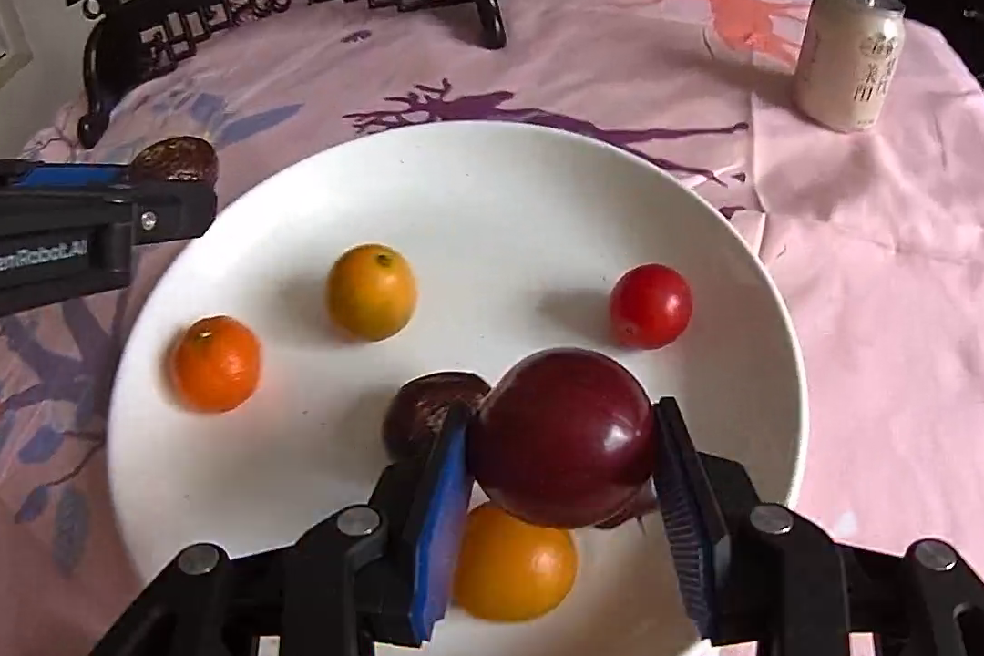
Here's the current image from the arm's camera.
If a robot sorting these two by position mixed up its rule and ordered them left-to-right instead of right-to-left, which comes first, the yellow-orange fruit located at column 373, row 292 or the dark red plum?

the yellow-orange fruit

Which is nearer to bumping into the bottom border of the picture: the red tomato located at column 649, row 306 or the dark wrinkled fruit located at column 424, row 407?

the dark wrinkled fruit

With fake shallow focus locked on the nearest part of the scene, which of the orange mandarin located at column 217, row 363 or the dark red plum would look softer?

the orange mandarin

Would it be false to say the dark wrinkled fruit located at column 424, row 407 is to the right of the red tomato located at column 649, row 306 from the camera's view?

yes

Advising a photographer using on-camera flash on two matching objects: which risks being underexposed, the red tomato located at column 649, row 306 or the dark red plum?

the red tomato

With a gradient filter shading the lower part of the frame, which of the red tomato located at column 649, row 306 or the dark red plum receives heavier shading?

the dark red plum

